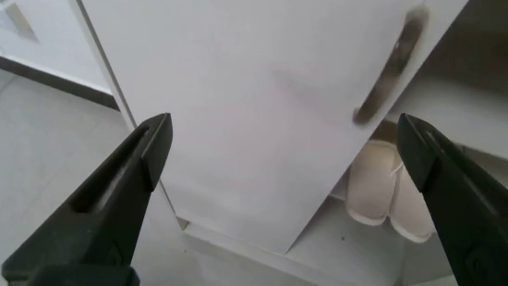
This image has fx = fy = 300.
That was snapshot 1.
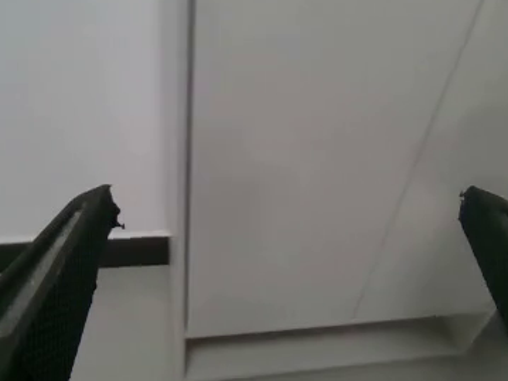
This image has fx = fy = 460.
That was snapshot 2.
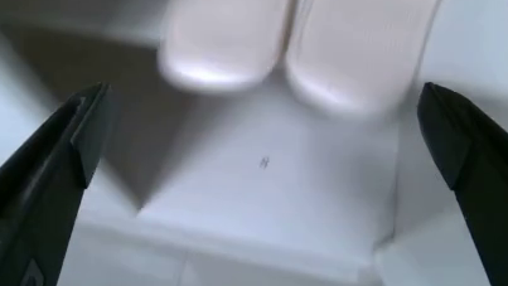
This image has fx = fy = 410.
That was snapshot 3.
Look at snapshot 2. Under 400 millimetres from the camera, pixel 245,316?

no

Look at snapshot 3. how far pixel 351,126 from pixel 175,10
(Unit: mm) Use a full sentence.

The distance from pixel 351,126 to pixel 175,10 is 274 millimetres.

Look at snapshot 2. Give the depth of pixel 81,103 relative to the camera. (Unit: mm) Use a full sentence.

Seen from the camera, pixel 81,103 lies at a depth of 717 millimetres.

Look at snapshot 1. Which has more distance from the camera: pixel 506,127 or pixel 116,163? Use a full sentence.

Of pixel 116,163 and pixel 506,127, the camera is farther from pixel 506,127.

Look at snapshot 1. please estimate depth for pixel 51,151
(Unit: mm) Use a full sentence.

As far as I can tell, pixel 51,151 is 995 millimetres from the camera.

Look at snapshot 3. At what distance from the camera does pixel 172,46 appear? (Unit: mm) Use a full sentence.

Pixel 172,46 sits 264 millimetres from the camera.

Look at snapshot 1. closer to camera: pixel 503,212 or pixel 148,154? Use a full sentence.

Of pixel 503,212 and pixel 148,154, nearest the camera position is pixel 503,212.

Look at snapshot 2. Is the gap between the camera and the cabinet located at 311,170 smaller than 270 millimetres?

no

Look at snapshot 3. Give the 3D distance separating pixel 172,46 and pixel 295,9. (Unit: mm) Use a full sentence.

Pixel 172,46 and pixel 295,9 sit about 90 millimetres from each other.

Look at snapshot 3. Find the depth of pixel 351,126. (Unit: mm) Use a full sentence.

The distance from the camera to pixel 351,126 is 484 millimetres.

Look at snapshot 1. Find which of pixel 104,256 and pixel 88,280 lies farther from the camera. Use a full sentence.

Seen from the camera, of pixel 104,256 and pixel 88,280 the further one is pixel 104,256.

